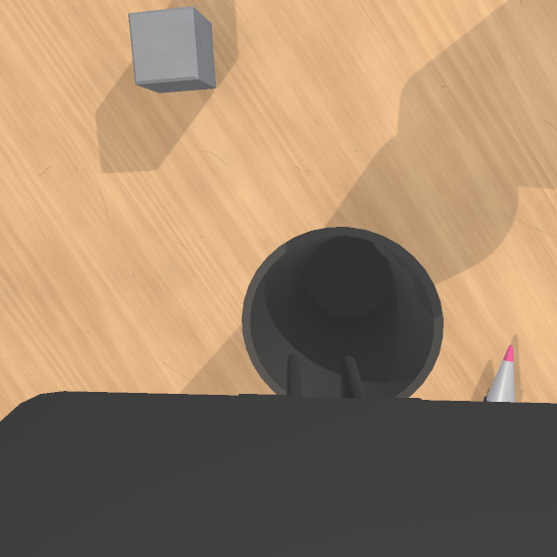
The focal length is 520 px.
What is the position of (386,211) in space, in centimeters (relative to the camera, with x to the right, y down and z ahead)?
(5.3, -3.3, 25.2)

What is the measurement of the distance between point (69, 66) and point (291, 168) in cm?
12.5

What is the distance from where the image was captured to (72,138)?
0.270 meters

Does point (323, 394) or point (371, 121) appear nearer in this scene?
point (323, 394)

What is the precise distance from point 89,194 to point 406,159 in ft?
0.541

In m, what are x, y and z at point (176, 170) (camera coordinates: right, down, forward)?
(-0.052, -0.055, 0.265)

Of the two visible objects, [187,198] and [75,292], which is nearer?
[187,198]

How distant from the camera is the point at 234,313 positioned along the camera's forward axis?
0.276 meters

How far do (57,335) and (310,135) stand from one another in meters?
0.181

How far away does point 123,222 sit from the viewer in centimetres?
27.5

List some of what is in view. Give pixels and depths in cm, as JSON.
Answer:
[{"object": "cube", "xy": [172, 50], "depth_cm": 22.4}, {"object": "cup", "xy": [343, 314], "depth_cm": 26.2}]

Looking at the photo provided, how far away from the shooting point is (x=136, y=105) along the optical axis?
0.261 m

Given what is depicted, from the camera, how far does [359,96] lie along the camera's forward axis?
0.796 feet

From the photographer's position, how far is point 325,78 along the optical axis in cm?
24.3

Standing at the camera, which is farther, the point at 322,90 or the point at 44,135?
the point at 44,135

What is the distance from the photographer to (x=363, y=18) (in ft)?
0.773

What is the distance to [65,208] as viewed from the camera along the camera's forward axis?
279mm

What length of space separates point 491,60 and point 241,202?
13.2cm
